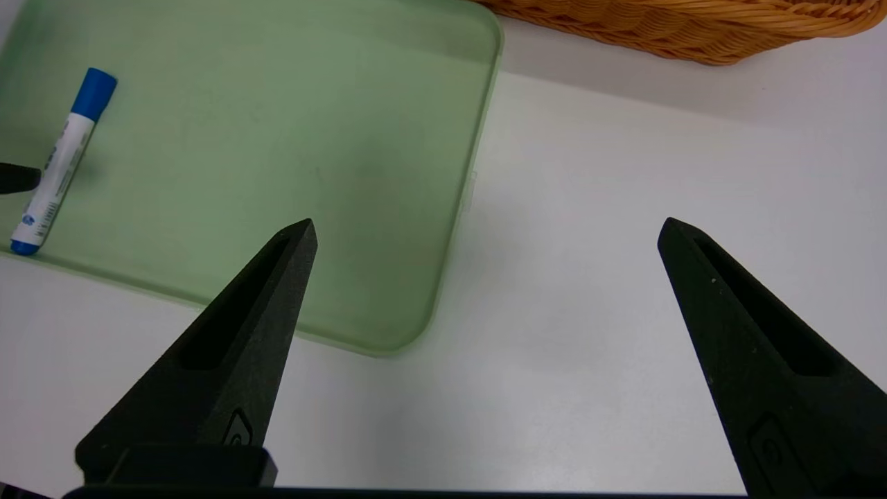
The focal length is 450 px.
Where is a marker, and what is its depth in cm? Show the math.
Location: (55, 167)
Edge pixels: (20, 254), (104, 72)
Size in pixels = √((104 - 20)² + (254 - 72)²) = 200 px
Physical size ≈ 14.6 cm
Distance from the camera = focal length × physical size / size in pixels = 450 × 14.6 / 200 = 32.9 cm
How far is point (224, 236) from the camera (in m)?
0.321
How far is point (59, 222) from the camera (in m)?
0.329
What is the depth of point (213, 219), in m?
0.324
